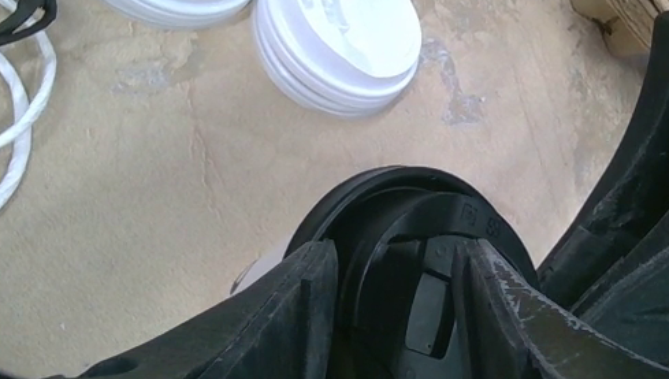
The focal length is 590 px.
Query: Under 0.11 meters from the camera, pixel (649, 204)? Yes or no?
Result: No
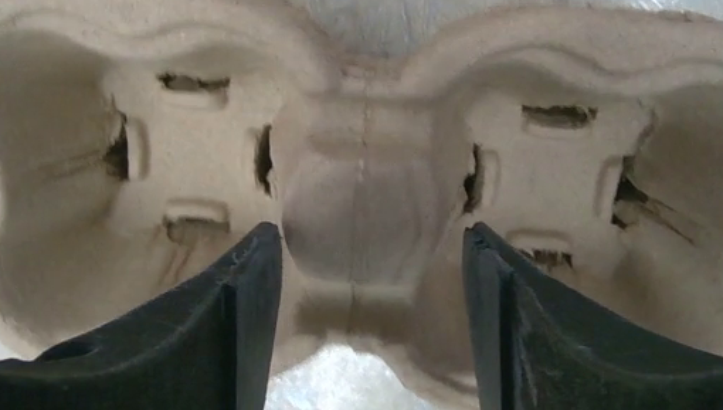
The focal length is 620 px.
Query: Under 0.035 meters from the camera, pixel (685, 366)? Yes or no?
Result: No
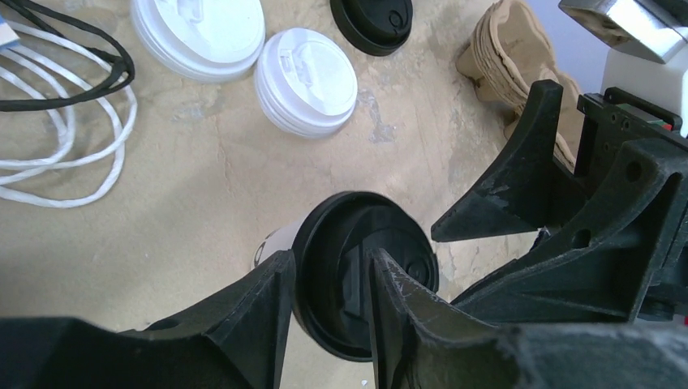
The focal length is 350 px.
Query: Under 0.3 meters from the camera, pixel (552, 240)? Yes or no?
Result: Yes
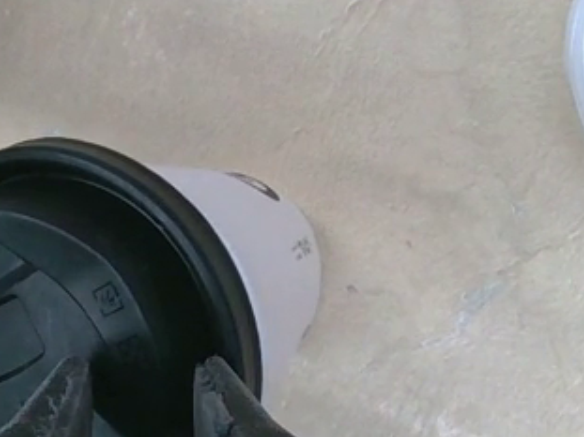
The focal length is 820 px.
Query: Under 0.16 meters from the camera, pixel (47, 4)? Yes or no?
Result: No
